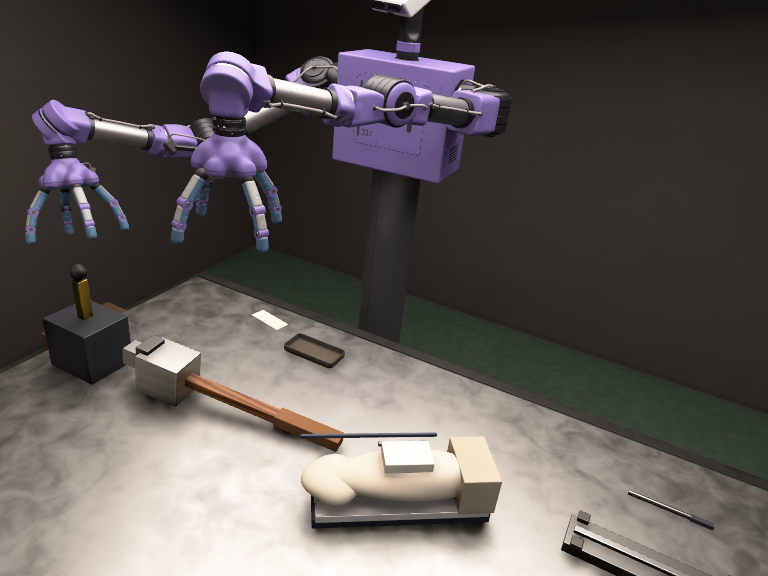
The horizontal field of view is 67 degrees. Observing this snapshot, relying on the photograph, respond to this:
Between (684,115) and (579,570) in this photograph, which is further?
(684,115)

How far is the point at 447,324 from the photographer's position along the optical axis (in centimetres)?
314.6

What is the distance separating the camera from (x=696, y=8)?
226.8 cm

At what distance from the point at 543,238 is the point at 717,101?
3.041 ft

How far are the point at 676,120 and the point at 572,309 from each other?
100.1cm

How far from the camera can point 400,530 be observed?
0.99 meters

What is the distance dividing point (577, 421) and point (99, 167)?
2290 mm

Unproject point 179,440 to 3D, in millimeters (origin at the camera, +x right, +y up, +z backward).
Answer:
(-395, -294, -1128)

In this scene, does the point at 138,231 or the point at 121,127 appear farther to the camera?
the point at 138,231

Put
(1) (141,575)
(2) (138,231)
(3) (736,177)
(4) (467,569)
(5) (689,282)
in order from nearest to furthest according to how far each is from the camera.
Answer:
(1) (141,575), (4) (467,569), (3) (736,177), (5) (689,282), (2) (138,231)

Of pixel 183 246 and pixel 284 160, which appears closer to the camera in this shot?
pixel 183 246

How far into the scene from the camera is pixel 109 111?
2556 millimetres

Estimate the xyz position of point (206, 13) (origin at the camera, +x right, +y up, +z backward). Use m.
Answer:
(-0.873, 1.350, -2.875)

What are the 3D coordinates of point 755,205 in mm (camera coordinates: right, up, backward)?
(1541, 342, -2424)

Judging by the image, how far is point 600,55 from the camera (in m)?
2.48

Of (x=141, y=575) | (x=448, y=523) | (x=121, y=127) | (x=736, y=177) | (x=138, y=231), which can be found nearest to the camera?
(x=141, y=575)

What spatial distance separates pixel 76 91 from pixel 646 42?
233.9 cm

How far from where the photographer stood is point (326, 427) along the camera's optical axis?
1160 millimetres

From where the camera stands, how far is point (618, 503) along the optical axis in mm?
1097

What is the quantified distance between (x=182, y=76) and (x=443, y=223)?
1.50m

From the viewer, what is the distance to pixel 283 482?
41.80 inches

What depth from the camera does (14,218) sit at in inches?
91.31

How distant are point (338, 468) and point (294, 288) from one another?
2.41m
